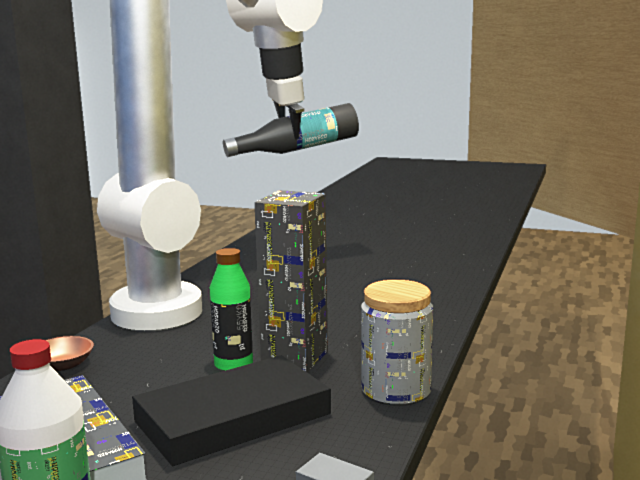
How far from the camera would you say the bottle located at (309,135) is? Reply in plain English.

Roughly 129.2 centimeters from the viewpoint.

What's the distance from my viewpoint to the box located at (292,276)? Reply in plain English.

It's 93.8 centimeters away.

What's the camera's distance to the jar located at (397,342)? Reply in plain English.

Depth: 85.6 centimeters.

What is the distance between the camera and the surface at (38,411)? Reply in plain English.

60.3 centimeters, roughly.

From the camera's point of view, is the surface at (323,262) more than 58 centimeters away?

Yep.

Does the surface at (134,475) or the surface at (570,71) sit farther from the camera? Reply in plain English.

The surface at (570,71) is the more distant one.

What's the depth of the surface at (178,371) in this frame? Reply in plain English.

98.2 centimeters or so.

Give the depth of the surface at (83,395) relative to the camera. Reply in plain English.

Approximately 85.4 centimeters.

